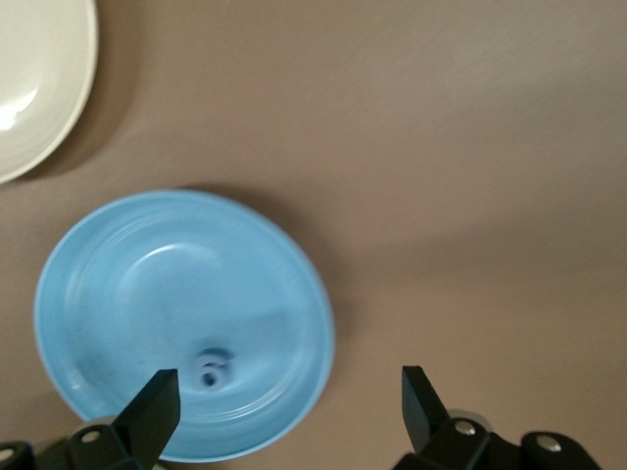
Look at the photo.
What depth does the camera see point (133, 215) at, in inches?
9.5 in
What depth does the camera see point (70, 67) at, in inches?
8.8 in
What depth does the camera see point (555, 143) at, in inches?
9.5 in
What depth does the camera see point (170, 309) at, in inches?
10.5 in
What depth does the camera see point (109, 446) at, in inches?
3.9 in
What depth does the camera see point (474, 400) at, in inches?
11.3 in
